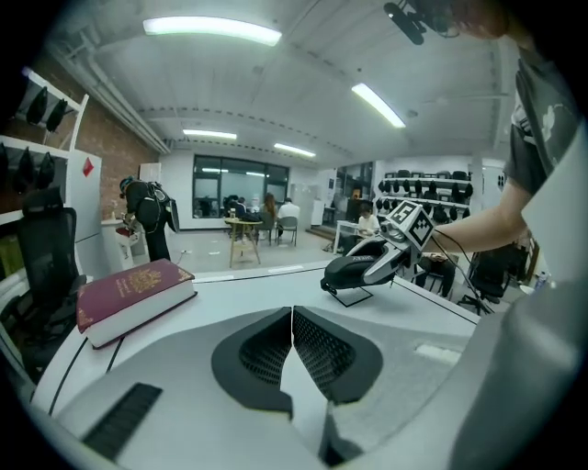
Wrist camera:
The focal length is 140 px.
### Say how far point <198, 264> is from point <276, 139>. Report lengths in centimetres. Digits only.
376.0

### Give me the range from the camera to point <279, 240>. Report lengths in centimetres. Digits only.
387.6

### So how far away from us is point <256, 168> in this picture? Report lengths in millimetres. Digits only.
4723

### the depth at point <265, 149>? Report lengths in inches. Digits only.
170.5

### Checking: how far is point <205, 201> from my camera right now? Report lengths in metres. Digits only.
4.149

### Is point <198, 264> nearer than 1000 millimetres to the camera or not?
No.

